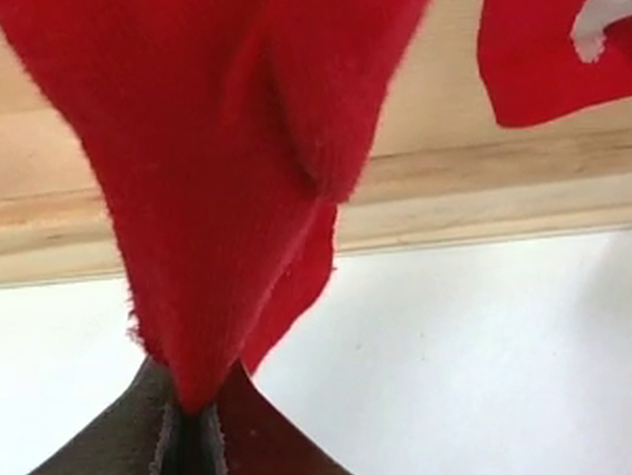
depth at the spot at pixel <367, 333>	344mm
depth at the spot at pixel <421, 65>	403mm
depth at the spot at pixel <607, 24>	209mm
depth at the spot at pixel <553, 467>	313mm
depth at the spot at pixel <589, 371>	330mm
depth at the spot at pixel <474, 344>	338mm
